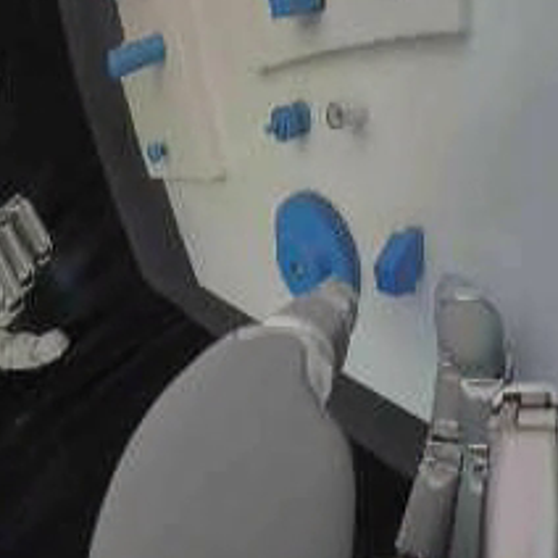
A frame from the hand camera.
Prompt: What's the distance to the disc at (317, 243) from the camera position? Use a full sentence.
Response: The camera sees the disc at (317, 243) at a depth of 0.191 m.

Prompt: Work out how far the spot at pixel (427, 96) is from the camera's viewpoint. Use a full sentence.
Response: From the lens, the spot at pixel (427, 96) is about 0.121 m away.

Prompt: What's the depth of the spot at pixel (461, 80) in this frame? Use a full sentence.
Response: The spot at pixel (461, 80) lies at roughly 0.108 m from the camera.

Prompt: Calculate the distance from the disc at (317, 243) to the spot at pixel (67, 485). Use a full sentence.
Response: In the real scene, the disc at (317, 243) and the spot at pixel (67, 485) are separated by 1.002 m, point to point.

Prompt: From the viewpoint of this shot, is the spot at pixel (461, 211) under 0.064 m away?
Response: No.

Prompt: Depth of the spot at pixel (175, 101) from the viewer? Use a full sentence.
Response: Seen from the camera, the spot at pixel (175, 101) lies at a depth of 0.265 m.

